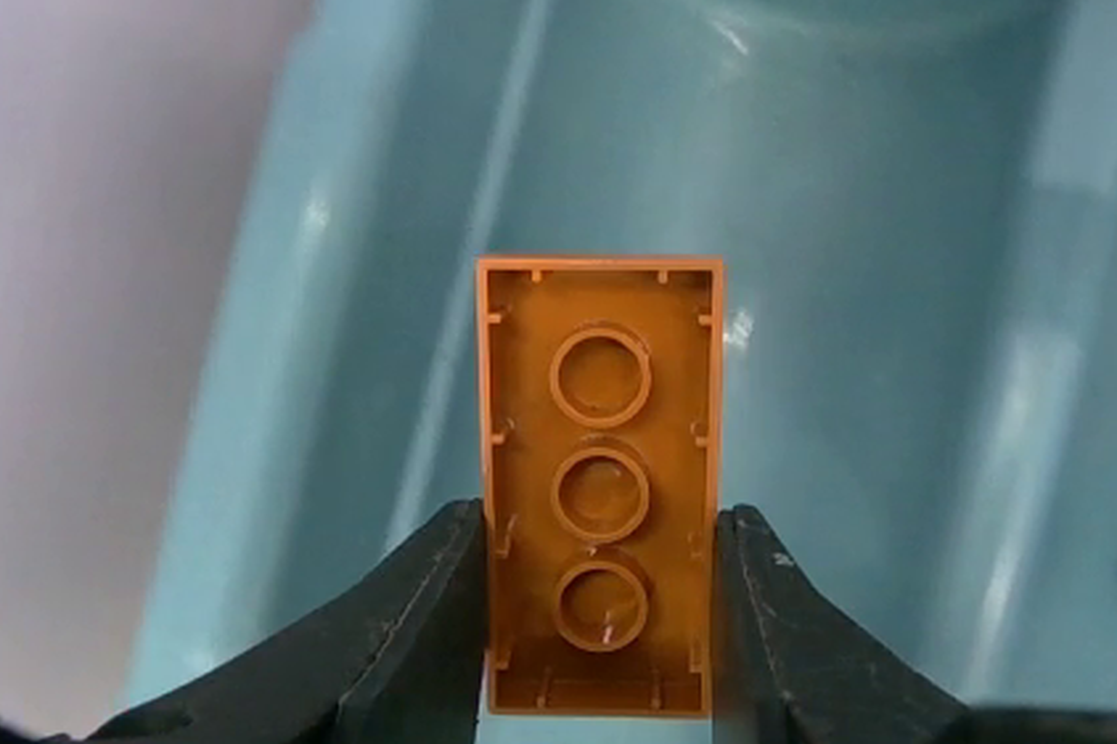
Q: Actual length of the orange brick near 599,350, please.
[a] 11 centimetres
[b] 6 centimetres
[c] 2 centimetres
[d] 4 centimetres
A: [b] 6 centimetres
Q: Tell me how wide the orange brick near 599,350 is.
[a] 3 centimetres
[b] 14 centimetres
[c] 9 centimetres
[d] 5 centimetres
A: [a] 3 centimetres
